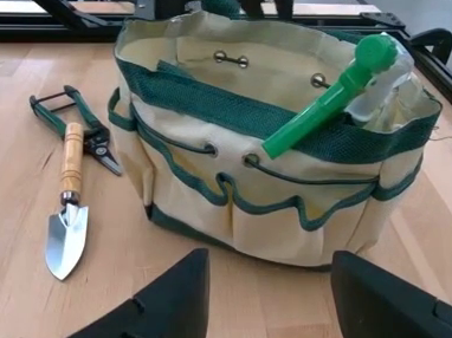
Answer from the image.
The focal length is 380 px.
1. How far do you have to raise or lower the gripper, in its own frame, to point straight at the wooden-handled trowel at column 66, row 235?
The gripper's vertical error to the wooden-handled trowel at column 66, row 235, expressed in its own frame, is 7.4 cm down.
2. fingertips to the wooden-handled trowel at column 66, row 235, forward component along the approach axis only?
In the pointing direction, the distance still to close between the jaws and the wooden-handled trowel at column 66, row 235 is 18.0 cm.
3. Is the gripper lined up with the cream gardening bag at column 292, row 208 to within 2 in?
Yes
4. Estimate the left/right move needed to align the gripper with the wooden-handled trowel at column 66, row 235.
The sideways correction needed to align the end effector with the wooden-handled trowel at column 66, row 235 is 14.9 cm to the left.
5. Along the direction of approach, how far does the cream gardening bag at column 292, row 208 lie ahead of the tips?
The forward distance from the fingertips along the gripper's pointing direction to the cream gardening bag at column 292, row 208 is 11.7 cm.
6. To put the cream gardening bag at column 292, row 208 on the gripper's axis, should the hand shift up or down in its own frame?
To aim directly at the cream gardening bag at column 292, row 208, the end effector must shift, in its own frame, down.
